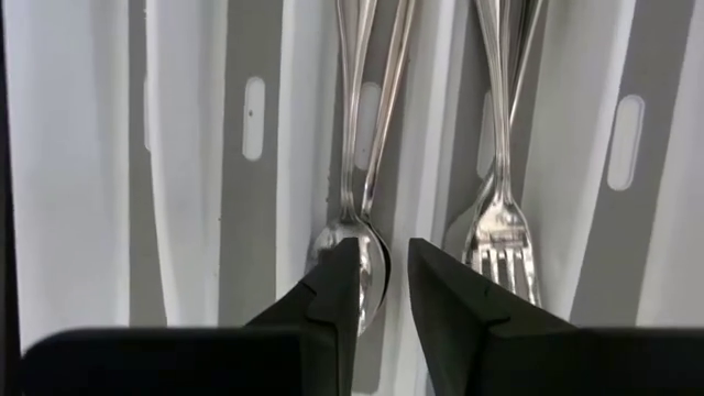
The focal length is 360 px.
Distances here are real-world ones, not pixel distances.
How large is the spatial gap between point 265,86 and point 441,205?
0.106 metres

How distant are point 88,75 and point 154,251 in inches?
3.82

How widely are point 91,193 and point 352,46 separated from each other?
0.504 ft

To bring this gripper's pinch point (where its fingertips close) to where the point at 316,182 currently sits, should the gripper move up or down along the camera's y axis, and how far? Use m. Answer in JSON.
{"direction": "up", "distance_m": 0.026}

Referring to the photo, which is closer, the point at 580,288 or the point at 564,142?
the point at 564,142

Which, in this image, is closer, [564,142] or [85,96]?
[564,142]

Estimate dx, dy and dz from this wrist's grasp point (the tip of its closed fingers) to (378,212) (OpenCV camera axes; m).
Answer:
(0.004, -0.011, 0.068)

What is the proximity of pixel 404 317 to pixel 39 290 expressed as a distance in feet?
0.566

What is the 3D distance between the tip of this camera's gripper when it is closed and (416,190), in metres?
0.068

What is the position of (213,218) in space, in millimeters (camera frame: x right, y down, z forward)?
(-73, 11, 191)

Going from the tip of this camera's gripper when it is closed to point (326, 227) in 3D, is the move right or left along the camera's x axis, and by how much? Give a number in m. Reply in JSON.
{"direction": "left", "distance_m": 0.022}

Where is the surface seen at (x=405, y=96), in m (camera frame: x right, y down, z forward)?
(0.026, -0.048, 0.169)

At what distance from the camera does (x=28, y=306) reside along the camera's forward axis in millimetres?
165

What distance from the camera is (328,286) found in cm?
7.3

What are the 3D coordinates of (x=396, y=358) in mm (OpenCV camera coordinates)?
(23, 78, 172)

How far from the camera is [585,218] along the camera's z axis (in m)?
0.137

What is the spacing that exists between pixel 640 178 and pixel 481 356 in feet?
0.502

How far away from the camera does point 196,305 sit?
0.629 feet

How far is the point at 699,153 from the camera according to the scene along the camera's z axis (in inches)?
5.94

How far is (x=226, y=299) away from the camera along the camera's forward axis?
19.8 cm

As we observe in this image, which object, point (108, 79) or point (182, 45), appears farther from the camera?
point (108, 79)

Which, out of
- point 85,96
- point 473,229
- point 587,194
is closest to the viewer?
point 587,194

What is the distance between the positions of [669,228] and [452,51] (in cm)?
12.6

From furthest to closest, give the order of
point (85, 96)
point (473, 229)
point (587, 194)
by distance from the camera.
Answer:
point (85, 96) > point (473, 229) > point (587, 194)

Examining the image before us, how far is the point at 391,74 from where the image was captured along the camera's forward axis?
0.167 m

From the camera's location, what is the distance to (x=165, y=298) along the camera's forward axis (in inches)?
7.03

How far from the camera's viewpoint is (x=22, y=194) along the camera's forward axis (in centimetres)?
15.8
